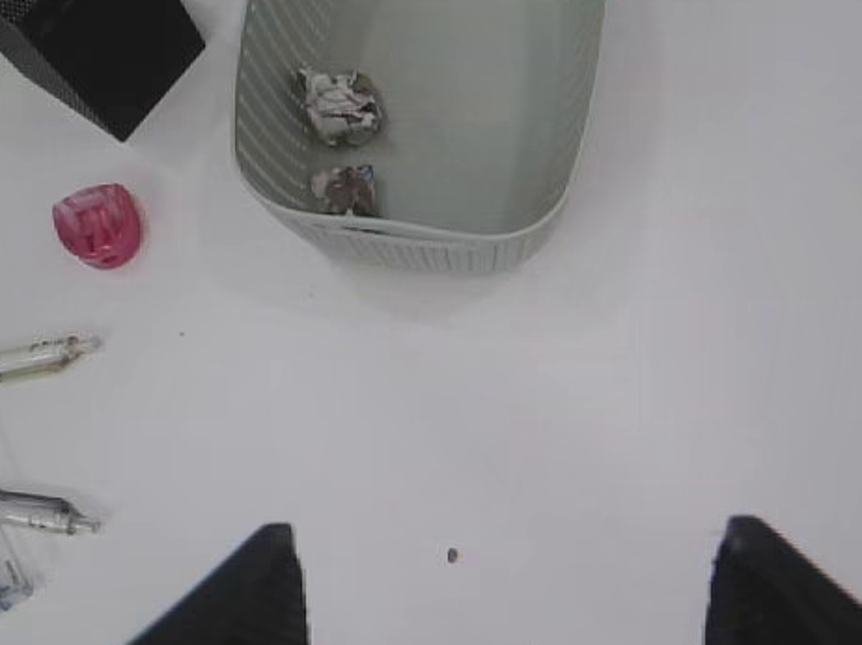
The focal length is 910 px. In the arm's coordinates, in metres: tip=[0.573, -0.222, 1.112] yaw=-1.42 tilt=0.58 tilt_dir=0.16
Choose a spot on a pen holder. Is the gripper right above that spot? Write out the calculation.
Pen holder: pixel (88, 17)
Spot straight below the gripper: (495, 506)
Gap right in the picture ≈ -0.182 m
Gap up in the picture ≈ 0.222 m
Picture right, in the arm's axes = (cos(yaw), sin(yaw)) = (cos(-1.42), sin(-1.42)) = (0.150, -0.989)
Picture up, in the arm's axes = (-sin(yaw), cos(yaw)) = (0.989, 0.150)
Move = gap right × picture right + gap up × picture up = -0.182 × (0.150, -0.989) + 0.222 × (0.989, 0.150) = (0.192, 0.213) m
Goal = tip + move = (0.573, -0.222) + (0.192, 0.213) = (0.765, -0.009) m
Length of the move = √(0.192² + 0.213²) = 0.287 m
Lined up (within 0.02 m)? 0.287 ≥ 0.02, so no
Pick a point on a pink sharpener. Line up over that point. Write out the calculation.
Pink sharpener: pixel (96, 222)
Spot straight below the gripper: (495, 506)
Gap right in the picture ≈ -0.200 m
Gap up in the picture ≈ 0.144 m
Picture right, in the arm's axes = (cos(yaw), sin(yaw)) = (cos(-1.42), sin(-1.42)) = (0.150, -0.989)
Picture up, in the arm's axes = (-sin(yaw), cos(yaw)) = (0.989, 0.150)
Move = gap right × picture right + gap up × picture up = -0.200 × (0.150, -0.989) + 0.144 × (0.989, 0.150) = (0.112, 0.219) m
Goal = tip + move = (0.573, -0.222) + (0.112, 0.219) = (0.685, -0.003) m
Length of the move = √(0.112² + 0.219²) = 0.246 m
Lined up already (within 0.02 m)? 0.246 ≥ 0.02, so no
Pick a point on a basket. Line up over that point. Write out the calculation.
Basket: pixel (474, 36)
Spot straight below the gripper: (495, 506)
Gap right in the picture ≈ -0.009 m
Gap up in the picture ≈ 0.254 m
Picture right, in the arm's axes = (cos(yaw), sin(yaw)) = (cos(-1.42), sin(-1.42)) = (0.150, -0.989)
Picture up, in the arm's axes = (-sin(yaw), cos(yaw)) = (0.989, 0.150)
Move = gap right × picture right + gap up × picture up = -0.009 × (0.150, -0.989) + 0.254 × (0.989, 0.150) = (0.250, 0.047) m
Goal = tip + move = (0.573, -0.222) + (0.250, 0.047) = (0.823, -0.175) m
Length of the move = √(0.250² + 0.047²) = 0.254 m
Lined up already (within 0.02 m)? 0.254 ≥ 0.02, so no
